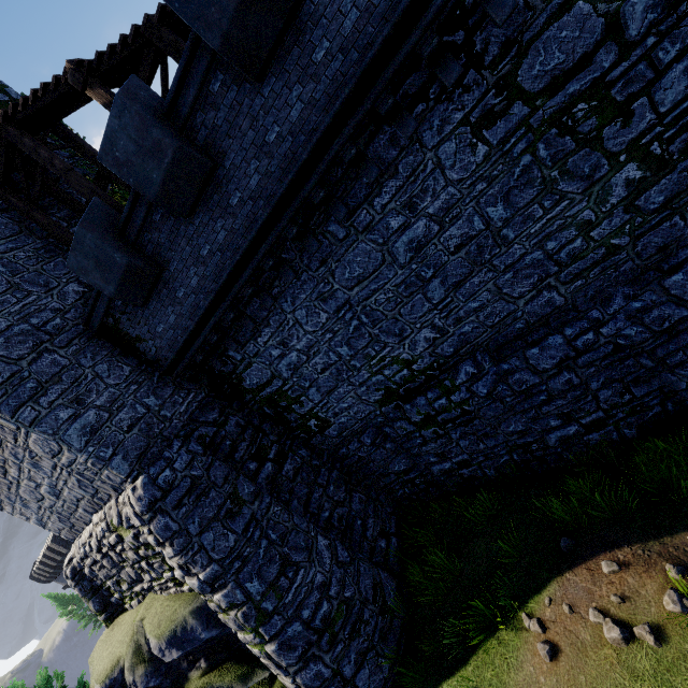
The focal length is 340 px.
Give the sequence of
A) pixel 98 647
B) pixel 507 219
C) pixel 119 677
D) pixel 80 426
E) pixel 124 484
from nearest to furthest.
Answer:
pixel 507 219 → pixel 80 426 → pixel 124 484 → pixel 119 677 → pixel 98 647

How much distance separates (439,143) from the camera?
6.50 meters

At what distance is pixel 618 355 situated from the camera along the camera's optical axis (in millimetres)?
7688

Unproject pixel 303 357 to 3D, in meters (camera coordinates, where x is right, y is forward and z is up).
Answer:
(-1.17, 10.02, -0.39)

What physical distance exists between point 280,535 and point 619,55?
463 inches

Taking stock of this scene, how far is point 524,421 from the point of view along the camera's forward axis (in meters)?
9.01

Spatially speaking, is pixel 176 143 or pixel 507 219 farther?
pixel 507 219

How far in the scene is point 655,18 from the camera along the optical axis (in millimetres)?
5176

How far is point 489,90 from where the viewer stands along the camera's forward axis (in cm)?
595

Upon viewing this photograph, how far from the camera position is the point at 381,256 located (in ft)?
26.0

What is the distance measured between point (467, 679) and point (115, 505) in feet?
32.0

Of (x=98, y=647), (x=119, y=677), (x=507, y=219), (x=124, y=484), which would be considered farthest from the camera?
(x=98, y=647)

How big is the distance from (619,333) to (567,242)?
2.38 metres

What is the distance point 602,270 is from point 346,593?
974 cm

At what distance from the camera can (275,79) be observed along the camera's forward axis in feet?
19.3

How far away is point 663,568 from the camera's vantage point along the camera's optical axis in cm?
569

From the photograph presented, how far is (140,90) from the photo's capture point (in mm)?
6496

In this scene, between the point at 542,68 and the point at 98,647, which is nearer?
the point at 542,68

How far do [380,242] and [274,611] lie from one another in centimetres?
901

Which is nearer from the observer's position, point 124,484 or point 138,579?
point 124,484

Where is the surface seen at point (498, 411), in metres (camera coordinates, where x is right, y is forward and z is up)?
(4.05, 9.04, -1.77)

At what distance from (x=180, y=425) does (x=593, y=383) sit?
433 inches

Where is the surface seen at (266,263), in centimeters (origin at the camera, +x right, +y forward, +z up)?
(-183, 808, 188)
